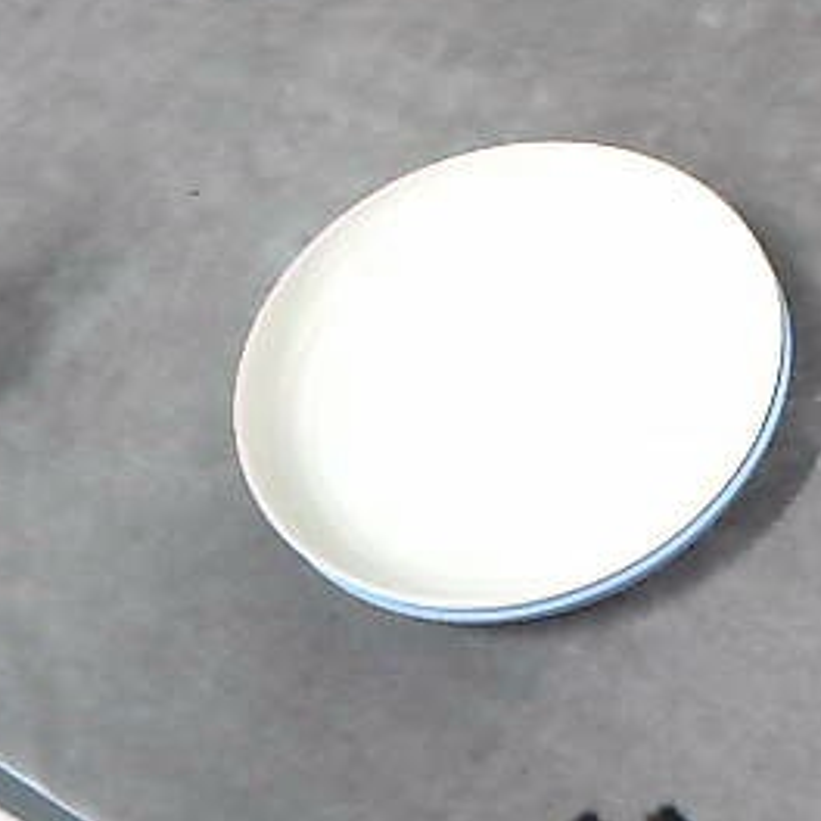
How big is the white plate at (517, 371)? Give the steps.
Physical span ≈ 20.0 cm
Edge pixels: (253, 493), (770, 272)
Span in pixels = √((770 − 253)² + (493 − 272)²) = 562 px
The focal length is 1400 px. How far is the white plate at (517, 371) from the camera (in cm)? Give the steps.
Distance from the camera = focal length × physical span ÷ span in pixels = 1400 × 20.0 ÷ 562 = 49.8 cm
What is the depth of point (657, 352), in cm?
51.1
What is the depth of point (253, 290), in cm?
60.4
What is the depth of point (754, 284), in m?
0.50
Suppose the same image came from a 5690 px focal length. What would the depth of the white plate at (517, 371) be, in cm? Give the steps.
Distance from the camera = focal length × physical span ÷ span in pixels = 5690 × 20.0 ÷ 562 = 202.5 cm
